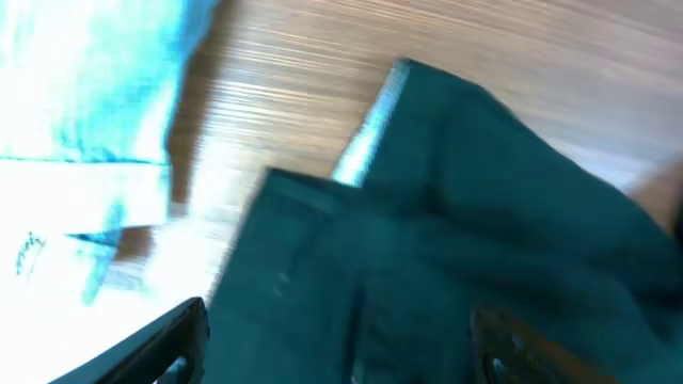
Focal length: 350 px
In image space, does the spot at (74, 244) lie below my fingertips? no
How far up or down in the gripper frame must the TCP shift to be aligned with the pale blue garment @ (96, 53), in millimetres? 60 mm up
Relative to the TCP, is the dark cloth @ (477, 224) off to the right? yes
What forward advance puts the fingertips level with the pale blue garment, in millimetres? 102 mm
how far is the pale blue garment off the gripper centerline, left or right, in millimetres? 114 mm to the left
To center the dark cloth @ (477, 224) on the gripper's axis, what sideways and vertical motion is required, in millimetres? 96 mm to the right, 55 mm down
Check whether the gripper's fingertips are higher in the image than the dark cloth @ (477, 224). no
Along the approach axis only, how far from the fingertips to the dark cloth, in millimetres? 138 mm
